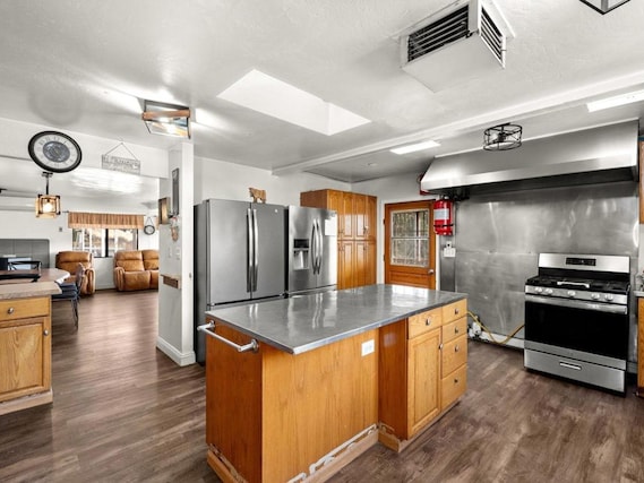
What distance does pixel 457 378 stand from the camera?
2.59 meters

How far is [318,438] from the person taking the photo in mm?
1828

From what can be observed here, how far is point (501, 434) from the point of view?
89.4 inches

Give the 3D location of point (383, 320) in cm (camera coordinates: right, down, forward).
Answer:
(35, 46, 187)

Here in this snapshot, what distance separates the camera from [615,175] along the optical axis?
124 inches

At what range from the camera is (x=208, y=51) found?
6.26ft

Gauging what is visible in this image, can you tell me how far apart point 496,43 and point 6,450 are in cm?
375

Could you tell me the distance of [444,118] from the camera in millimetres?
2898

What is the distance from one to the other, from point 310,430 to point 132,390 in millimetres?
2058

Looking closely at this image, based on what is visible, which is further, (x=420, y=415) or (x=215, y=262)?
(x=215, y=262)

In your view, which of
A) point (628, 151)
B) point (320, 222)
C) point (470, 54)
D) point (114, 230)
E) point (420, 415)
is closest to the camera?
point (470, 54)

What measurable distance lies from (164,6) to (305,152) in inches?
100.0

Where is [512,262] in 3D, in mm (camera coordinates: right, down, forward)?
(2401, 271, 4090)

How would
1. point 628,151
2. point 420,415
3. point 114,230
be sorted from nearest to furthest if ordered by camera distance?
point 420,415
point 628,151
point 114,230

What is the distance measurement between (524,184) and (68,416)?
4874 mm

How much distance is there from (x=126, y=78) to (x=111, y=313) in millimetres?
5282

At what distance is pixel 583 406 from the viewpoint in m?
2.66

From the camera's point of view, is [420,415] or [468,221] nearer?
[420,415]

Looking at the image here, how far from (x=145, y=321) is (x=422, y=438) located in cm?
493

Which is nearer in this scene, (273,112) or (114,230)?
(273,112)

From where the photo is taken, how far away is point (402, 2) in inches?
59.5

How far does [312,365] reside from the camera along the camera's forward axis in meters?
1.80

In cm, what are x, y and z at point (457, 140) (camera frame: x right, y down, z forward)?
(147, -109, 351)
